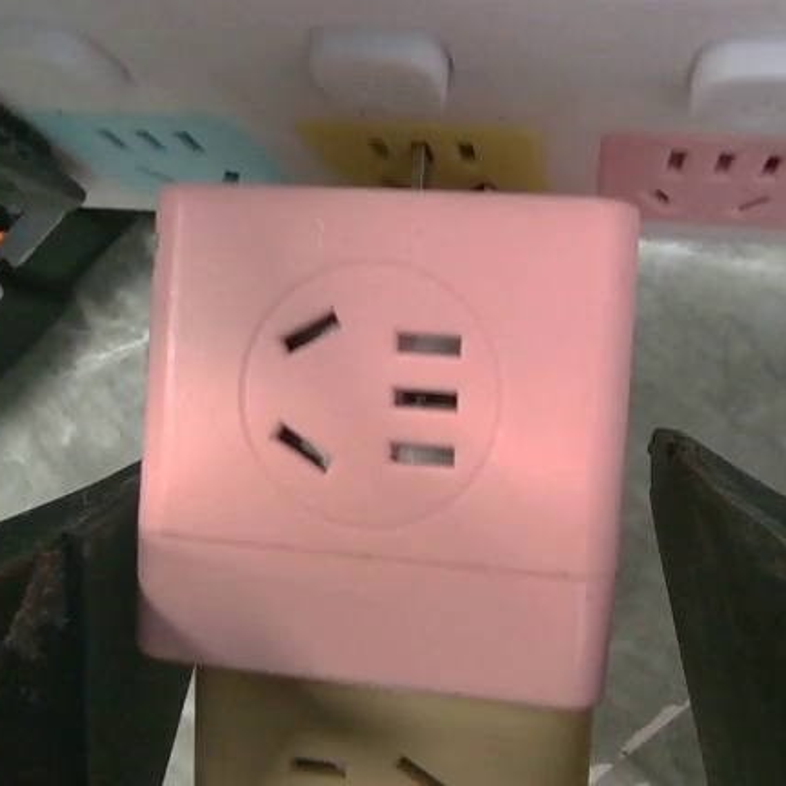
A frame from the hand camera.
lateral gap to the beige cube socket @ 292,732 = Left 0.7 in.
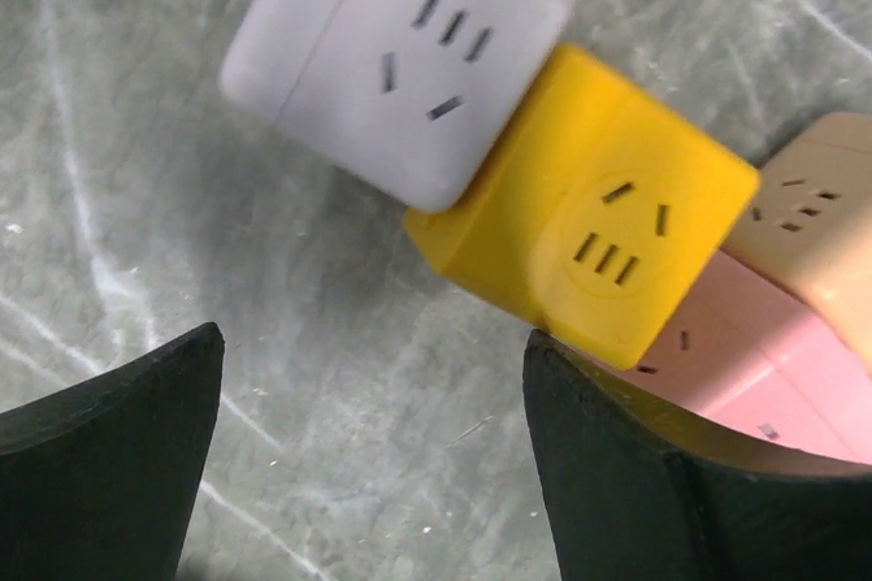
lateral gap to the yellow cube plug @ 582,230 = Right 1.9 in.
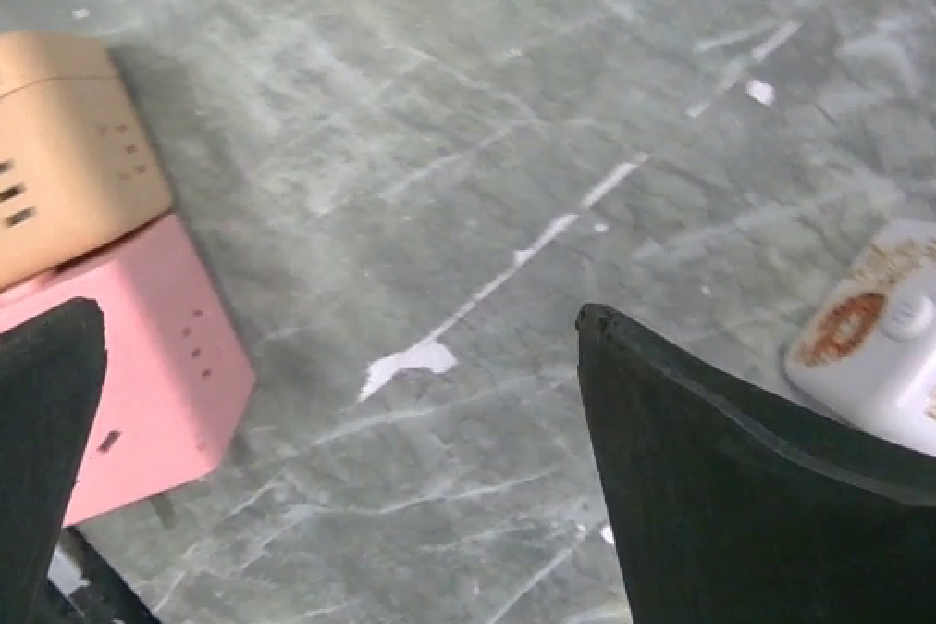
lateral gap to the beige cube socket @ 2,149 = Left 3.3 in.
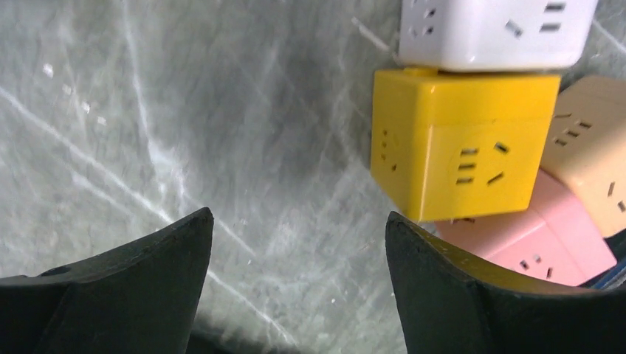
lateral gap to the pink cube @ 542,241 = Right 4.4 in.
